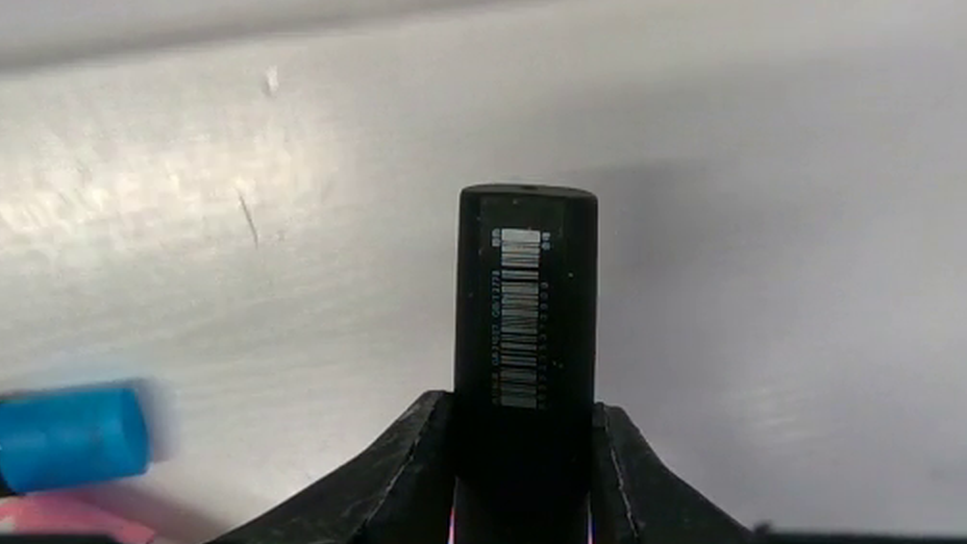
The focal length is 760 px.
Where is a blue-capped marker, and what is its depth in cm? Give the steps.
Position in the image: (56, 441)
Endpoints: (33, 394), (46, 489)
Size in pixels = √((46 − 33)² + (489 − 394)²) = 96 px
Actual size ≈ 2.5 cm
Distance = focal length × actual size / size in pixels = 760 × 2.5 / 96 = 19.8 cm
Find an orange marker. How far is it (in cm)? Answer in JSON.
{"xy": [525, 287], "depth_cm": 12.9}
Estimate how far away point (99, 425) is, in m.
0.195
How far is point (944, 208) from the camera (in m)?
0.233
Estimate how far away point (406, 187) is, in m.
0.207
